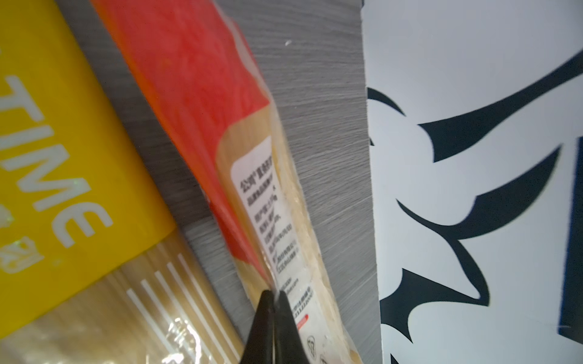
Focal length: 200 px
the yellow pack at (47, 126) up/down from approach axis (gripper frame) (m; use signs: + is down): -0.073
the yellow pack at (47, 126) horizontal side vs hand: left
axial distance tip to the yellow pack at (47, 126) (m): 0.009
